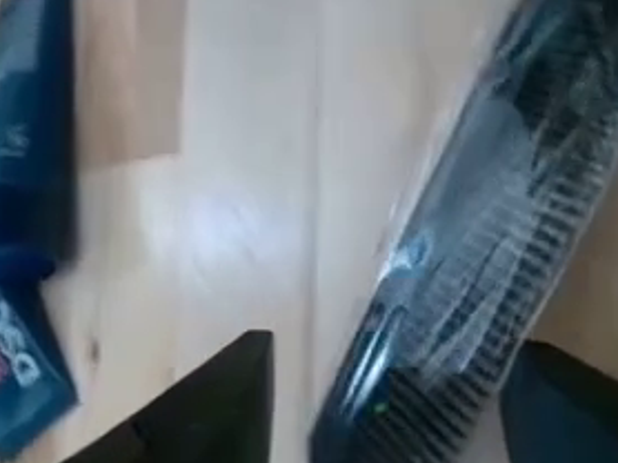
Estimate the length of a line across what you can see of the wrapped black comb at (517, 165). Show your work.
Real size: about 2.5 cm
Endpoints: (451, 131), (597, 206)
Apparent size = sqrt((597 - 451)^2 + (206 - 131)^2) = 164 px
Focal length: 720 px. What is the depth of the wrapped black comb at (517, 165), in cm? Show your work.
Distance from the camera = focal length * real size / apparent size = 720 * 2.5 / 164 = 11.0 cm
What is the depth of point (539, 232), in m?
0.10
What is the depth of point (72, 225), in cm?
20.4
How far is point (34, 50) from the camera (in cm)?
20.2
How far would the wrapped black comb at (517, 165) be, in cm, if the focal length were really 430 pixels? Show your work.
Distance from the camera = focal length * real size / apparent size = 430 * 2.5 / 164 = 6.6 cm
